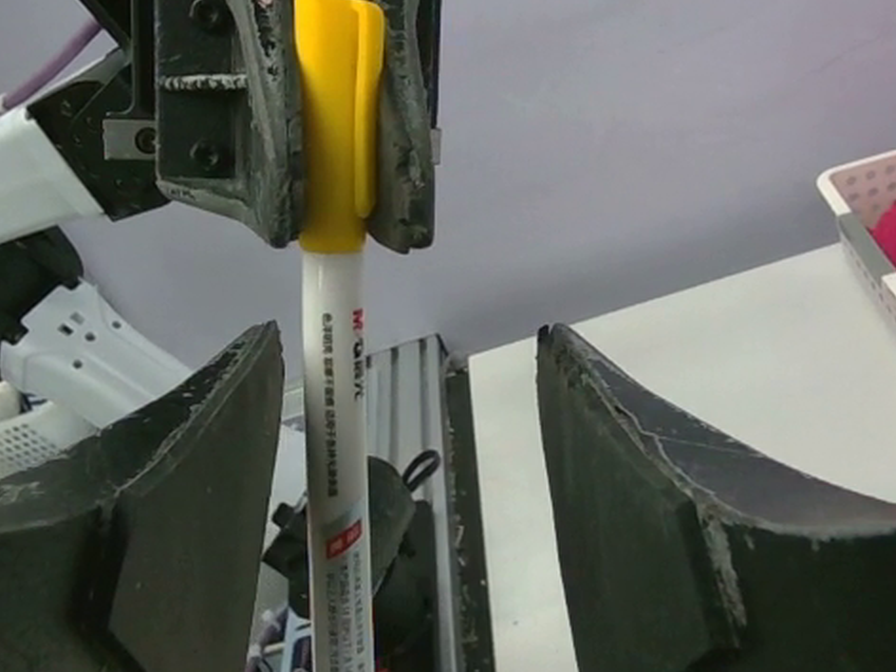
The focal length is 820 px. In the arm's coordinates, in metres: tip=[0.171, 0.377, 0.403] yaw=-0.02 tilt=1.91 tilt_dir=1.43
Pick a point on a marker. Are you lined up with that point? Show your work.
Marker: at (335, 19)
Where the gripper would land if lowered vertically: (408, 337)
Error right in the picture ≈ 0.009 m (measured in the arm's xy plane; from this camera angle, the point appears left of the landing spot)
Error up in the picture ≈ 0.003 m
Picture right, in the arm's axes = (cos(yaw), sin(yaw)) = (cos(-0.02), sin(-0.02)) = (1.000, -0.020)
Picture up, in the arm's axes = (-sin(yaw), cos(yaw)) = (0.020, 1.000)
Move = error right × picture right + error up × picture up = 0.009 × (1.000, -0.020) + 0.003 × (0.020, 1.000) = (0.009, 0.003) m
New position = tip + move = (0.171, 0.377) + (0.009, 0.003) = (0.180, 0.380) m
Length of the move = √(0.009² + 0.003²) = 0.009 m
Lined up (within 0.02 m)? 0.009 < 0.02, so yes
